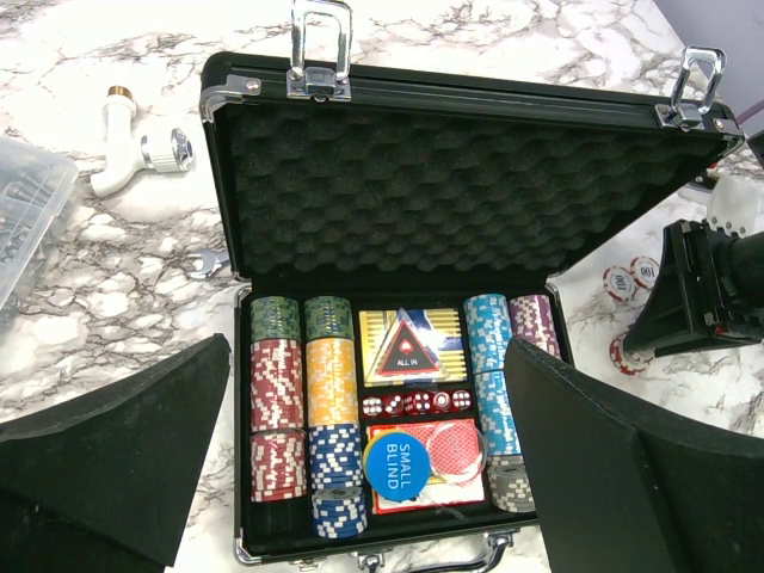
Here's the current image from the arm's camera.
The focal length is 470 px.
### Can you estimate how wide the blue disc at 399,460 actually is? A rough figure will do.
5 cm.

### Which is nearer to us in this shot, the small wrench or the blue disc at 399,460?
The blue disc.

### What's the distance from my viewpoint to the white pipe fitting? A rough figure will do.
41 cm.

